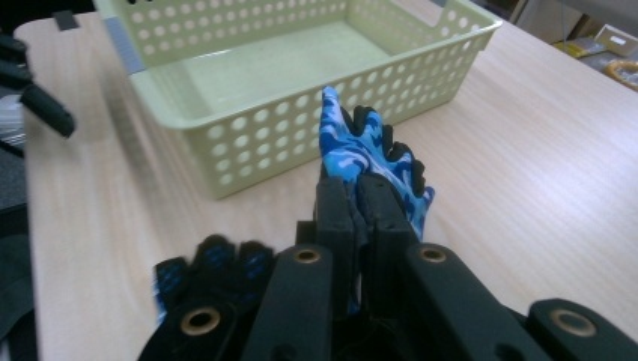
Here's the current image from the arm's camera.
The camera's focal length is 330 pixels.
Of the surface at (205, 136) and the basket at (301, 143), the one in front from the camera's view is the surface at (205, 136).
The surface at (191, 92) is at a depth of 323 mm.
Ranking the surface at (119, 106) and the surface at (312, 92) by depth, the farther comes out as the surface at (119, 106).
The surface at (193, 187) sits 253 mm from the camera.
